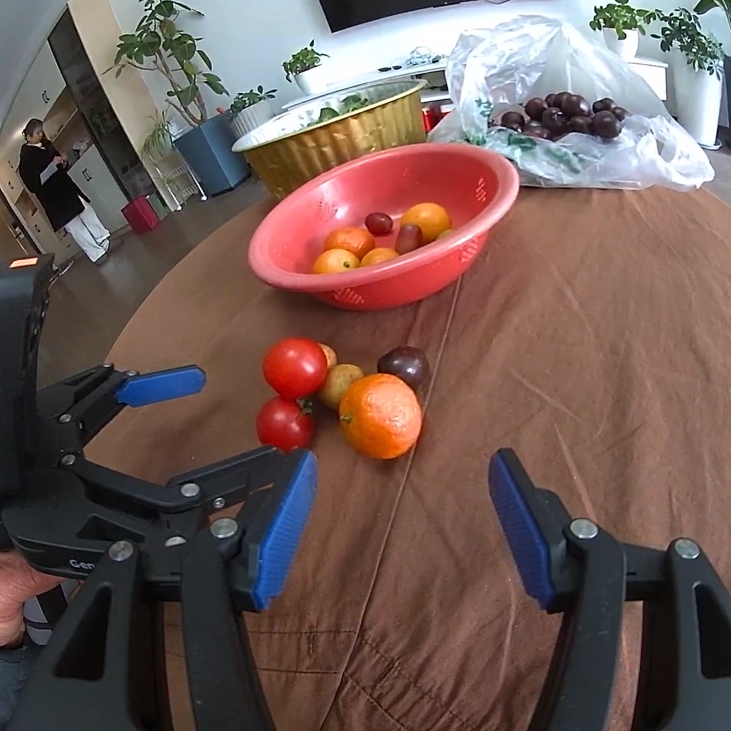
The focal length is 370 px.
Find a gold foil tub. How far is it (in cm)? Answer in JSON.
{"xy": [337, 133], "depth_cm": 30.7}
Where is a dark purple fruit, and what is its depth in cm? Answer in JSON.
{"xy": [404, 365], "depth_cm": 18.7}
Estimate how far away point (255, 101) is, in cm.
171.3
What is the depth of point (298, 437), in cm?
18.3
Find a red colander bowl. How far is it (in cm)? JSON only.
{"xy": [374, 298], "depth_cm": 21.8}
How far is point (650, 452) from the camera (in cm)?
14.2
